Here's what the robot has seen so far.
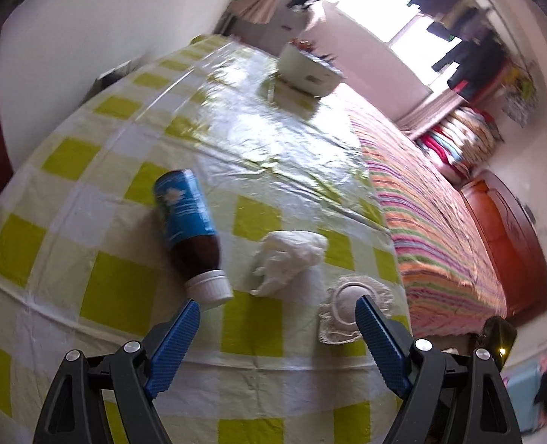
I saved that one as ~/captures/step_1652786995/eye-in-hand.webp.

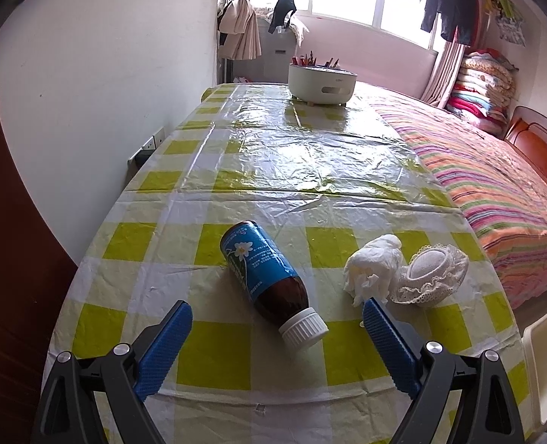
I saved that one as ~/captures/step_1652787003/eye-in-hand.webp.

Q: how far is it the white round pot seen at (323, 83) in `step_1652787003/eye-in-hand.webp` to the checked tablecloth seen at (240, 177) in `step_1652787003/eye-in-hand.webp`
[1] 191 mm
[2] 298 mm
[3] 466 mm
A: [3] 466 mm
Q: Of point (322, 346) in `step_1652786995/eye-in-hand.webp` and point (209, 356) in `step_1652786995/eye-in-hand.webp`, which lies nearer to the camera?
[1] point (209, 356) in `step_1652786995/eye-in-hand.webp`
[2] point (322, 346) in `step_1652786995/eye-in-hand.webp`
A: [1] point (209, 356) in `step_1652786995/eye-in-hand.webp`
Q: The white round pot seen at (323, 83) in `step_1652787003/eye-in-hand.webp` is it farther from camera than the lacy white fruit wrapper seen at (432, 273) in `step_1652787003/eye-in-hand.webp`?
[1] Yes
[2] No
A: [1] Yes
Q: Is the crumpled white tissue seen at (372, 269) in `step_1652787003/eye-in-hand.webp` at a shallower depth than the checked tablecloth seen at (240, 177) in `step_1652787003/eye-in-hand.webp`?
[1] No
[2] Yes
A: [2] Yes
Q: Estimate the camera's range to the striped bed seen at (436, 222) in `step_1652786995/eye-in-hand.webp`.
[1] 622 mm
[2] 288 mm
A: [1] 622 mm
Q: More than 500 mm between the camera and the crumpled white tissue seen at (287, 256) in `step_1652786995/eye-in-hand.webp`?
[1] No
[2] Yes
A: [1] No
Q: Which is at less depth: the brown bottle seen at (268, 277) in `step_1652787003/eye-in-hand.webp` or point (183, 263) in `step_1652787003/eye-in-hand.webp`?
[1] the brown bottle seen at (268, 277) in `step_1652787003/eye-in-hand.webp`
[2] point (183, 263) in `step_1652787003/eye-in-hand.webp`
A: [1] the brown bottle seen at (268, 277) in `step_1652787003/eye-in-hand.webp`
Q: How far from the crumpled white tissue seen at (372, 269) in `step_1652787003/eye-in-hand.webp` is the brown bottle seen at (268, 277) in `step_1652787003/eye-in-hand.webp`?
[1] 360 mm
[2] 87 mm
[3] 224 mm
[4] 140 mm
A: [2] 87 mm
